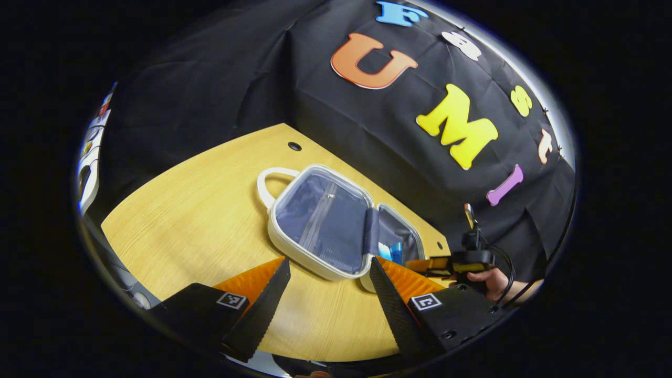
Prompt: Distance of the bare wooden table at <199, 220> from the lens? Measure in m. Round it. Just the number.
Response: 0.20

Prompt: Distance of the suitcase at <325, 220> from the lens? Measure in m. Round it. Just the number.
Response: 0.32

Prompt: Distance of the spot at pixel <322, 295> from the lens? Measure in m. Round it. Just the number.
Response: 0.24

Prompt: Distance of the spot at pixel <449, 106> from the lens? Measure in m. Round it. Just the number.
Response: 0.47

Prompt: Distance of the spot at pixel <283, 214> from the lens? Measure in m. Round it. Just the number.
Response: 0.26

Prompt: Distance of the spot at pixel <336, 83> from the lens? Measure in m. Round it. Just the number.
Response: 0.52

